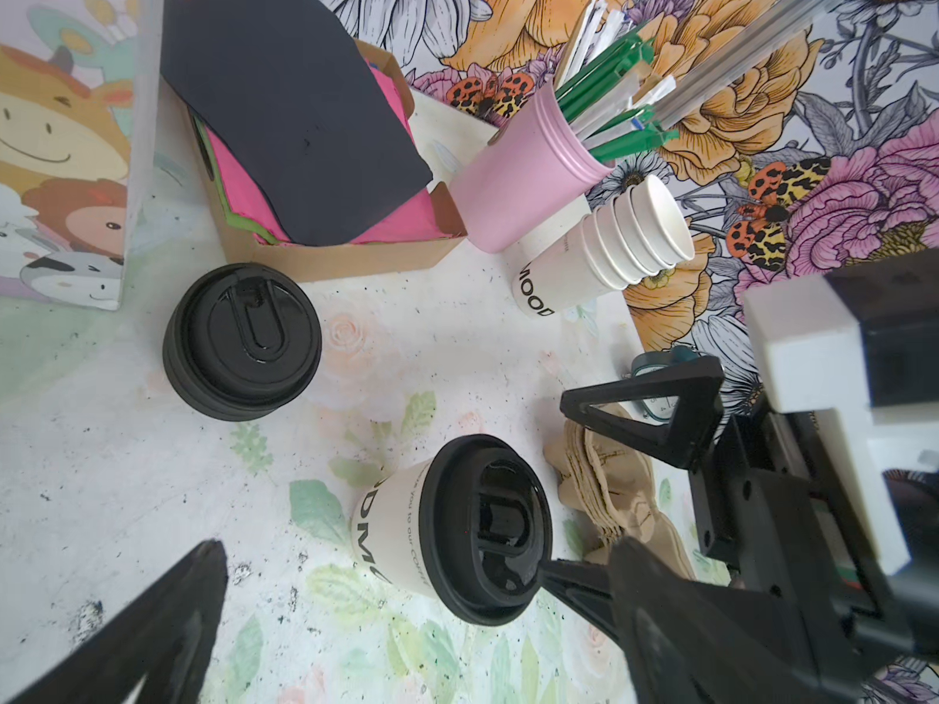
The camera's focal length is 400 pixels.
From the camera's view, which of left or right makes the statement 'the lid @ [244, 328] lies to the ___ of the cup' true?

Left.

If the cup and the lid traded places in a tray, with the cup moving to where the lid is, which way in the image would the cup move, left or right?

Left.

If you swept your eyes up from the bottom edge of the picture, which of the lid or the cup would you come to first?

The lid.

Relative to the cup, does the lid belong to the background or the foreground of the shot?

The foreground.

After turning the picture upside down, would the cup end up nearer the top edge than the lid?

No.

